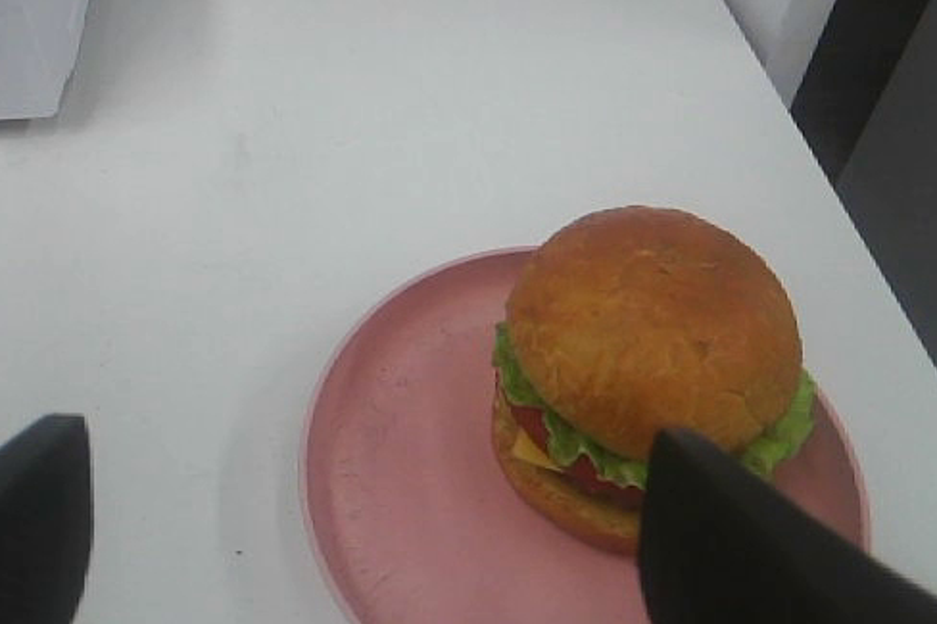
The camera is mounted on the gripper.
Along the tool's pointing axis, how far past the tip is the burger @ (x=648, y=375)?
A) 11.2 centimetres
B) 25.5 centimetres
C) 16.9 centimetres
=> C
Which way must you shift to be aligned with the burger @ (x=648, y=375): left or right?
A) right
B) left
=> A
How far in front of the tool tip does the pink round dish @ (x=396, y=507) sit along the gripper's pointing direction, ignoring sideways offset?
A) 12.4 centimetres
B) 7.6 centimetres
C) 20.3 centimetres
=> C
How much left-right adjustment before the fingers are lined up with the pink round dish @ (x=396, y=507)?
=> 1.2 centimetres to the right
